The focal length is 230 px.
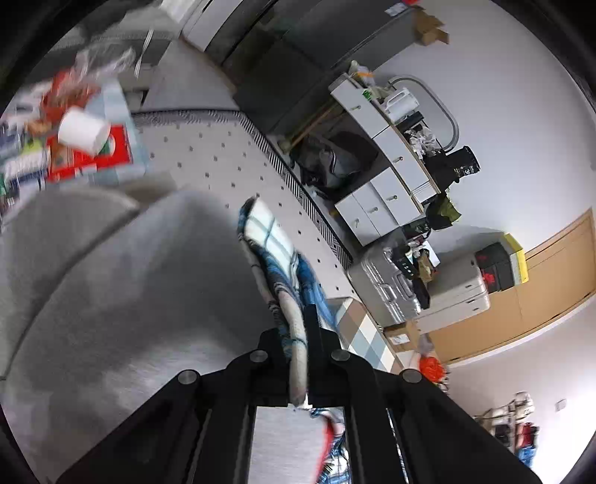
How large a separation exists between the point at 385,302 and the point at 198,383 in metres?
1.261

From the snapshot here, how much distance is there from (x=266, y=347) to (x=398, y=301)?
120.3cm

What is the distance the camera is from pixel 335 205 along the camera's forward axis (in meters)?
1.393

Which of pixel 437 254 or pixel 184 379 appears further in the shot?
pixel 437 254

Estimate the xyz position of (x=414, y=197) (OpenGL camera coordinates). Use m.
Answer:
(0.643, 0.304, -1.124)

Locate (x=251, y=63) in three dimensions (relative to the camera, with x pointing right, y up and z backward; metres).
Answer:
(-0.370, 1.525, -1.347)

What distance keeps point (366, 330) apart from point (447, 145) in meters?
1.384

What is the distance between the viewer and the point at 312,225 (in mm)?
1317

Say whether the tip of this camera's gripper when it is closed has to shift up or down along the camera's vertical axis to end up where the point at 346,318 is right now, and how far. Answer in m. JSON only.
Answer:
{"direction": "down", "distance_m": 0.111}

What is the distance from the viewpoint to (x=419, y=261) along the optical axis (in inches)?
45.00

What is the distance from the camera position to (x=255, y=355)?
8.1 centimetres

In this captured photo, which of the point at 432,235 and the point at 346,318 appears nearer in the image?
the point at 346,318

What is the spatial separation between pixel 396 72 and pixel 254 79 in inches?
41.50

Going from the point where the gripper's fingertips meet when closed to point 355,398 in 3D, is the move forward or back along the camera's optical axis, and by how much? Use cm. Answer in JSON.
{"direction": "back", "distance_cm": 7.2}

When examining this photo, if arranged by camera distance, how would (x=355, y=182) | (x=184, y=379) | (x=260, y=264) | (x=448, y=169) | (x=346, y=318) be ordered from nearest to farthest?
1. (x=184, y=379)
2. (x=260, y=264)
3. (x=346, y=318)
4. (x=448, y=169)
5. (x=355, y=182)

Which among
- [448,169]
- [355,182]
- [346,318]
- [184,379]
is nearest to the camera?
[184,379]

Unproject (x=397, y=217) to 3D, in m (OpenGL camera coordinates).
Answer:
(0.566, 0.197, -1.210)

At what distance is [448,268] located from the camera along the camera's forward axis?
4.426 feet

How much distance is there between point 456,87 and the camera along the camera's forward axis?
0.975 metres

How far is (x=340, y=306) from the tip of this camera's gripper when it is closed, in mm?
381

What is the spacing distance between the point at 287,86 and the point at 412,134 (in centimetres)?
88.0

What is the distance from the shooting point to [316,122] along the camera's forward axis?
1343 millimetres

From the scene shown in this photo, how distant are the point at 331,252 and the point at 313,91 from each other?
3.413 feet

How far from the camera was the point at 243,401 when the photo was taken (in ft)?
0.190

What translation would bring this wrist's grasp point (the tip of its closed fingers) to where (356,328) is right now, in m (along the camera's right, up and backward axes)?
(0.135, -0.140, -0.363)

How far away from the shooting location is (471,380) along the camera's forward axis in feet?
4.656

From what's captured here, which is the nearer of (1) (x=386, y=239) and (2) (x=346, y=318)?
(2) (x=346, y=318)
